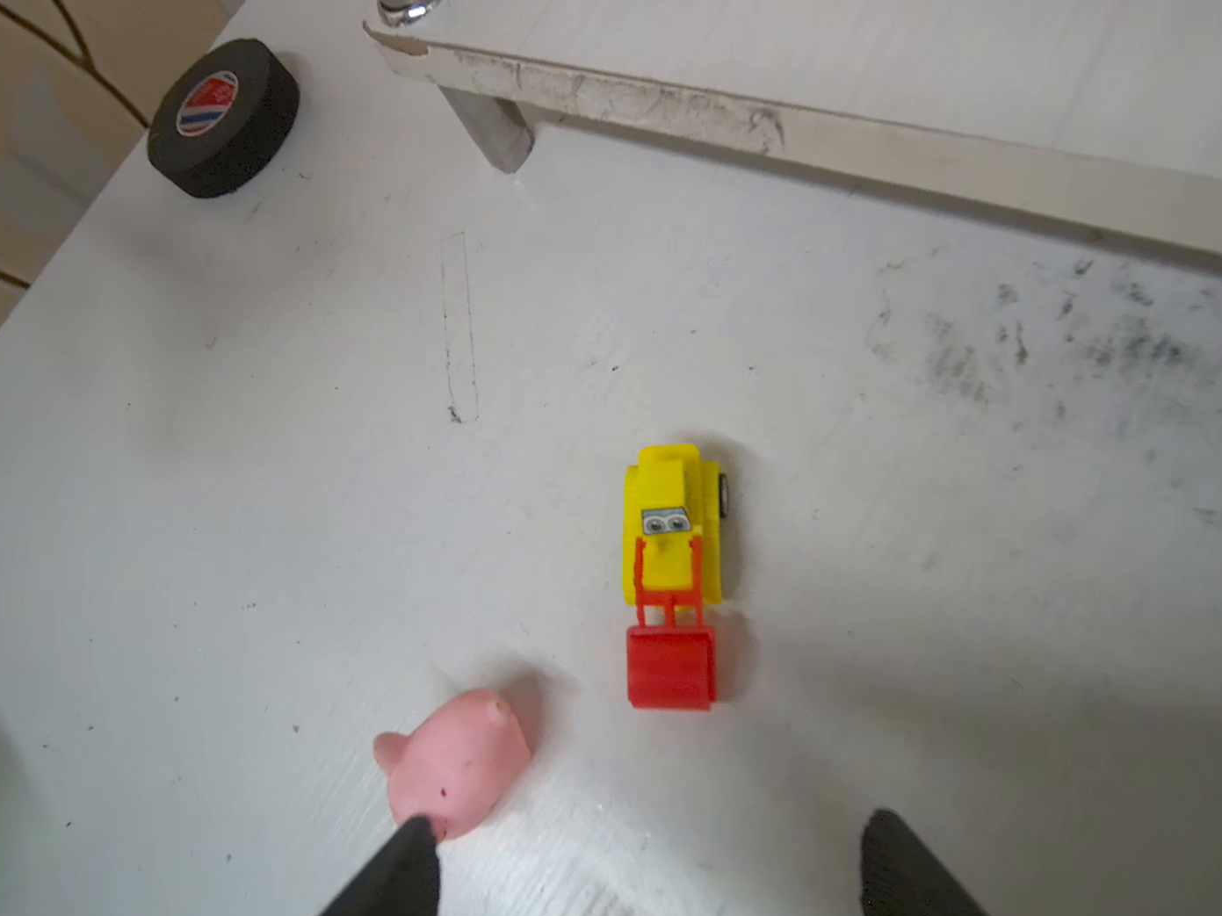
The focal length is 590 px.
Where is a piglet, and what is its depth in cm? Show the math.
Position in the image: (450, 766)
Opposite edges: (389, 800), (524, 733)
Span in the image = √((524 - 389)² + (800 - 733)²) = 151 px
True span ≈ 4.2 cm
Depth = focal length · true span / span in the image = 590 · 4.2 / 151 = 16.4 cm
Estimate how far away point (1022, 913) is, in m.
0.14
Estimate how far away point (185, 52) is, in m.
0.45
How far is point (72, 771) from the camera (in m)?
0.24
